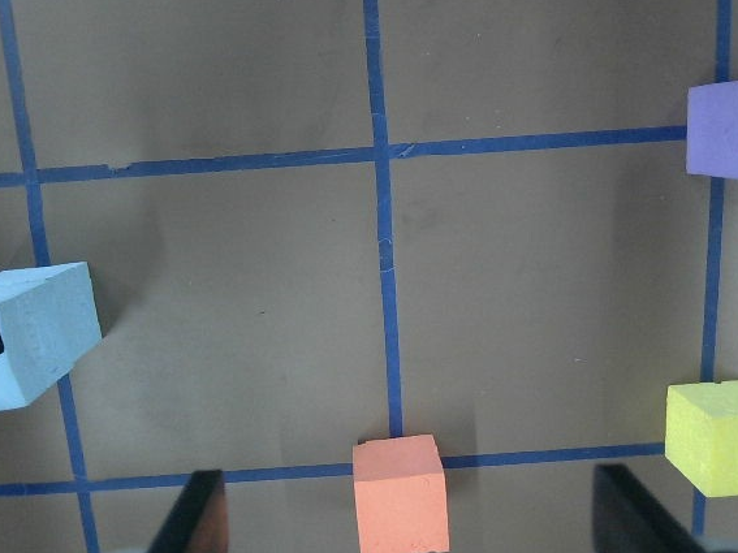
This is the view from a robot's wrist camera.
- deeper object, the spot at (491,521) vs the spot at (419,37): The spot at (491,521)
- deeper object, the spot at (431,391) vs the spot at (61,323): The spot at (431,391)
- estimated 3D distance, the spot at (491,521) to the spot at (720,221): 282 millimeters
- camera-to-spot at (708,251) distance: 437 millimeters
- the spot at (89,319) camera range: 424 millimeters
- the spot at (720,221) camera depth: 432 millimeters
